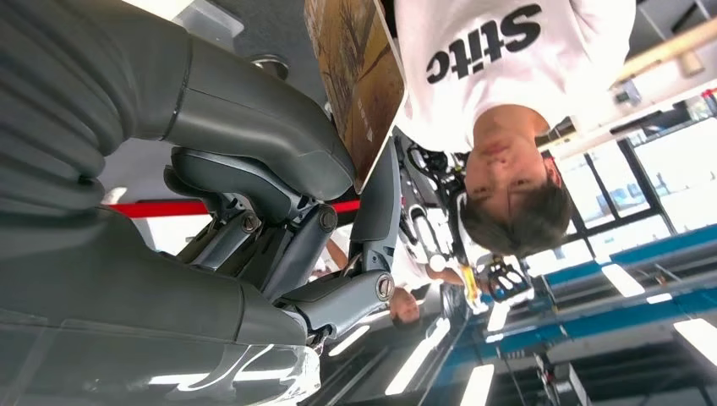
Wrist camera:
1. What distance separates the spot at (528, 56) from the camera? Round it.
roughly 75 cm
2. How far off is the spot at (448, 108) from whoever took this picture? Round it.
roughly 86 cm
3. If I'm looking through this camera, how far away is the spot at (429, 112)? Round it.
roughly 89 cm
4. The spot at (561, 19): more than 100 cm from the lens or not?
no
